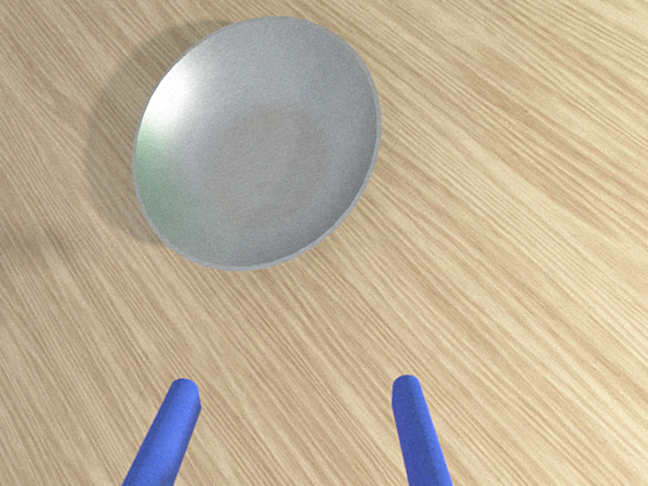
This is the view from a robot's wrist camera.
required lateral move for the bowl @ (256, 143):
left
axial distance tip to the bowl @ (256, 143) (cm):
20.8
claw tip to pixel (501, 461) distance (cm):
17.0
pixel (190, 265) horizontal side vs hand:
left
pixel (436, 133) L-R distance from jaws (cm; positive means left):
-8.9
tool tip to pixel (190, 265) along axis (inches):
6.8
